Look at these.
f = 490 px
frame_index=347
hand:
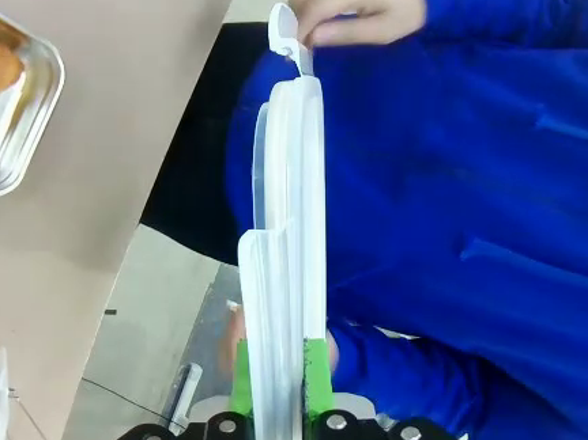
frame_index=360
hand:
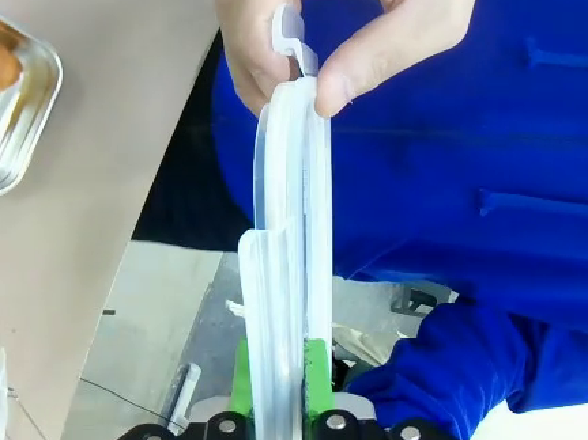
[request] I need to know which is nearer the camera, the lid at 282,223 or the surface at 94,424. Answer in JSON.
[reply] {"answer": "lid at 282,223"}
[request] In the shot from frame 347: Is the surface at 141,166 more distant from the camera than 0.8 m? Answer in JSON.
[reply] {"answer": false}
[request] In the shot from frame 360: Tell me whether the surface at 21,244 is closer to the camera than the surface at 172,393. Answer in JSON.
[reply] {"answer": true}
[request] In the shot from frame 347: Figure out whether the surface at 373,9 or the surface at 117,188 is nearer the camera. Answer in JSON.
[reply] {"answer": "surface at 373,9"}
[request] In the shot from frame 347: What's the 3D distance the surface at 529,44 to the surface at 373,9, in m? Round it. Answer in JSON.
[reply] {"answer_m": 0.18}
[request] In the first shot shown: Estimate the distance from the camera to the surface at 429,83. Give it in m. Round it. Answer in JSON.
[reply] {"answer_m": 0.42}
